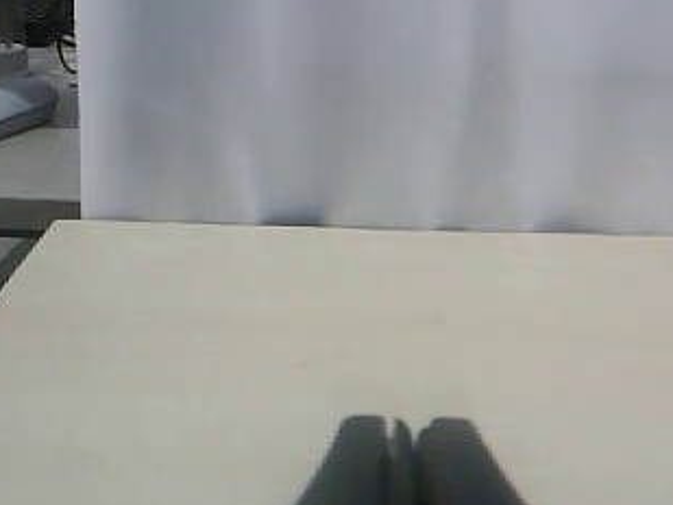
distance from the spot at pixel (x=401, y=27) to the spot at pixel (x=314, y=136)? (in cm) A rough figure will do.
9 cm
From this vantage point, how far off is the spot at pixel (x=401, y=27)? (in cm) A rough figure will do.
64 cm
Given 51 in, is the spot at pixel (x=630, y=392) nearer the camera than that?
yes
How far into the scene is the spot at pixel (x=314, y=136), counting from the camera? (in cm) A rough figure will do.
68 cm
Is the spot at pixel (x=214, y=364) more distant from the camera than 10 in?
yes
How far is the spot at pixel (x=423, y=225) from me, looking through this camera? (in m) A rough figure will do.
0.71 m
